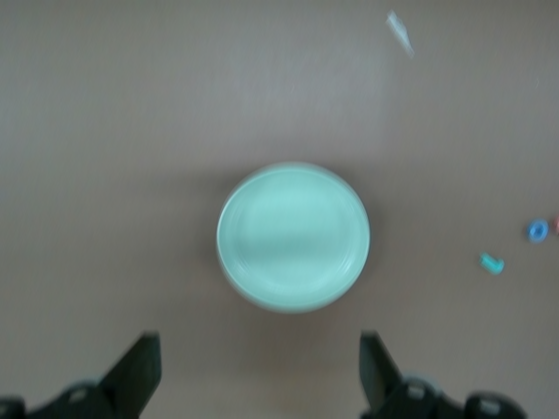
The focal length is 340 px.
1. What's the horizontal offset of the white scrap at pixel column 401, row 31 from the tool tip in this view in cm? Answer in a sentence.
The horizontal offset in the image from the tool tip to the white scrap at pixel column 401, row 31 is 15.2 centimetres right.
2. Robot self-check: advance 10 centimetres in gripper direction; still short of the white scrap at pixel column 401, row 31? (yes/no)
Yes.
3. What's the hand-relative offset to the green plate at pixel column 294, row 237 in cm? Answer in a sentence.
The gripper-frame move from the fingertips to the green plate at pixel column 294, row 237 is 2.6 centimetres right, 0.3 centimetres up and 29.8 centimetres forward.
